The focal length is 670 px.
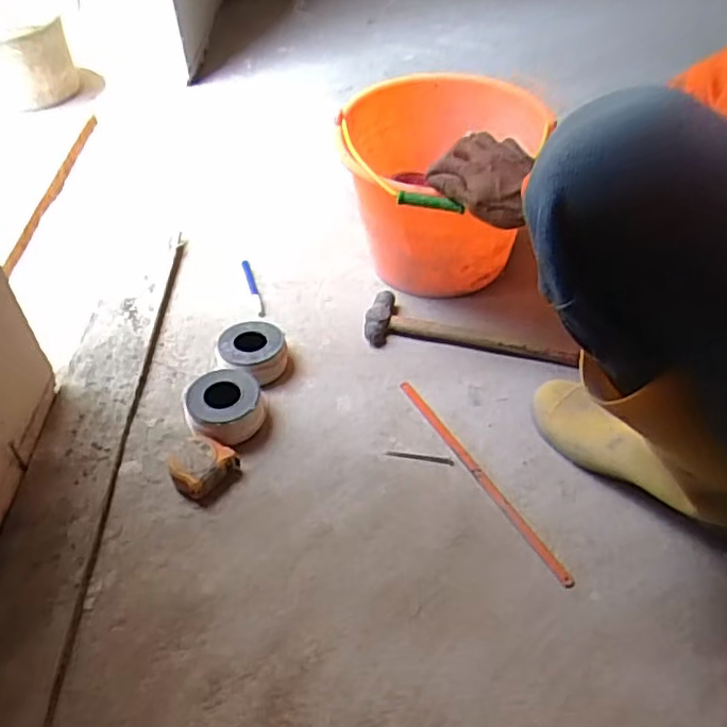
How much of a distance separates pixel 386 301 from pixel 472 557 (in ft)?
1.233

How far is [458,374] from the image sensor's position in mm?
846

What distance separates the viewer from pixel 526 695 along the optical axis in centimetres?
57.9

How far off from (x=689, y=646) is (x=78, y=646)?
555 millimetres

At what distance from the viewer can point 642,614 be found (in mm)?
621

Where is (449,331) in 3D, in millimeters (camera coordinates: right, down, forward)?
(112, -43, 878)

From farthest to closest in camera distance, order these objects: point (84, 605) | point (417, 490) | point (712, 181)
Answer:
point (417, 490) > point (84, 605) > point (712, 181)

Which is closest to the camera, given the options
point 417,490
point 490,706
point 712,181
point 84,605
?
point 712,181

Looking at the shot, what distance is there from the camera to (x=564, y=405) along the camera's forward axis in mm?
731

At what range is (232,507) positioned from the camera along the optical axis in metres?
0.720

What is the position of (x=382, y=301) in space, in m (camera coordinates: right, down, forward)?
(0.025, -0.084, 0.907)

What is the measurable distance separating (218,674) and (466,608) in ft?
0.771

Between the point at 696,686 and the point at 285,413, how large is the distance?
0.495 m

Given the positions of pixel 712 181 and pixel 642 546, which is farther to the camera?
pixel 642 546

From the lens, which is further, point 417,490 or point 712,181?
point 417,490

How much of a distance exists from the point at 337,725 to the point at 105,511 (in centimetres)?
32.7

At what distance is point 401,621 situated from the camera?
0.629m

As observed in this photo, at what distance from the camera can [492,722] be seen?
565mm

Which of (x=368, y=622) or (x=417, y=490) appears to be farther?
(x=417, y=490)

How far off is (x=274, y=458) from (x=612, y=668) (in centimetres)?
39.8

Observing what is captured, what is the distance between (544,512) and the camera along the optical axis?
69.8cm

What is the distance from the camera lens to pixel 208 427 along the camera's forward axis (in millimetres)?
748

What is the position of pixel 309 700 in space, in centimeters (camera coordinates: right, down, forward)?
(-4.7, 29.4, 58.1)
